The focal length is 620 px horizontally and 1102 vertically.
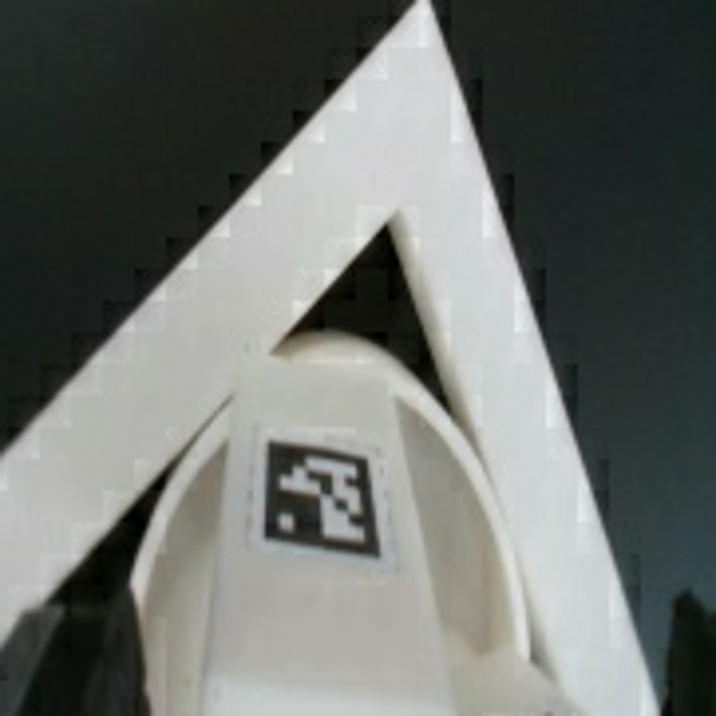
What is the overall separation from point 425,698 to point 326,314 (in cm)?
9.4

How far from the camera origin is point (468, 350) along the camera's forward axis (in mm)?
150

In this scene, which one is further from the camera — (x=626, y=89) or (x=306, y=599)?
(x=626, y=89)

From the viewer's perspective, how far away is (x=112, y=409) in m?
0.14

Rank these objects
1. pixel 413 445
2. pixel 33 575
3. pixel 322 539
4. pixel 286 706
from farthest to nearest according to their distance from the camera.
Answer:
pixel 413 445
pixel 33 575
pixel 322 539
pixel 286 706

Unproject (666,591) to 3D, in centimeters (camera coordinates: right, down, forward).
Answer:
(9.6, 4.1, 19.6)

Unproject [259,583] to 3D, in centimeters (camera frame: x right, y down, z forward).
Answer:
(-1.5, 1.9, 9.6)

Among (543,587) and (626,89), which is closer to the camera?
(543,587)

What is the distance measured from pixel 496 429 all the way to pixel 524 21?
6.9 cm

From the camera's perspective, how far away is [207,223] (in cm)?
16.9

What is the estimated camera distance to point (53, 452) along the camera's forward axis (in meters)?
0.14

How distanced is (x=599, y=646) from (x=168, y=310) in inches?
4.57

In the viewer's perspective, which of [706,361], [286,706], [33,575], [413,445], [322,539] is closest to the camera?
[286,706]

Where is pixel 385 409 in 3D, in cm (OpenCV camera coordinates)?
(0.6, 0.6, 14.0)

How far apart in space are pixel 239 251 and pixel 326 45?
0.05 m

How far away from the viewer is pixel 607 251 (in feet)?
0.61

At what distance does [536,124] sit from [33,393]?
14.4 centimetres

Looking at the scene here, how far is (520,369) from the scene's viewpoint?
0.15m

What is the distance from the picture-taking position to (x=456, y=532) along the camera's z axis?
0.17 metres

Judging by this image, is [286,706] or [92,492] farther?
[92,492]

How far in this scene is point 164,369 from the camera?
0.14 meters

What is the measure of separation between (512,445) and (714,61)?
3.82 inches

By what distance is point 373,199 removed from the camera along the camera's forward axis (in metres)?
0.14
